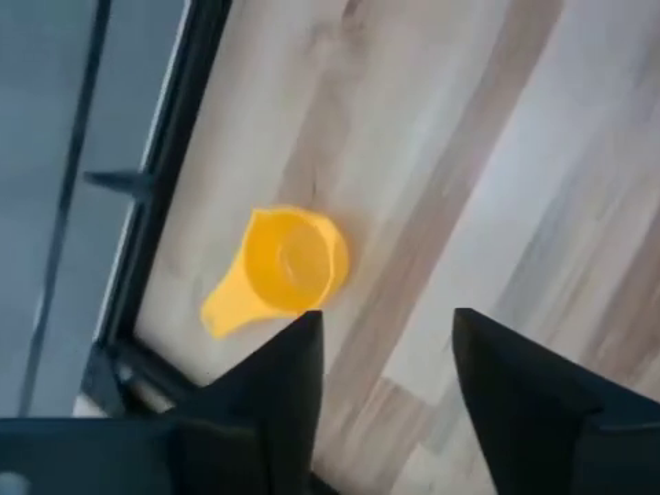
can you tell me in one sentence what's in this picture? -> a small yellow cup with a short handle sits on a wood-look surface beside a black-framed edge, with two dark gripper fingers reaching in from the bottom.
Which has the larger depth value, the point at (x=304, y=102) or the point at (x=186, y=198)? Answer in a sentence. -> The point at (x=186, y=198) lies farther out.
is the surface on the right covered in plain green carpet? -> no, it's a wood-look surface with pale and brownish planks.
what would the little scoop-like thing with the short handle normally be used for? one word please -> measuring
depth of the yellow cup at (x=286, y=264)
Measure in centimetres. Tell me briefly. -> Looks like 31.8 cm.
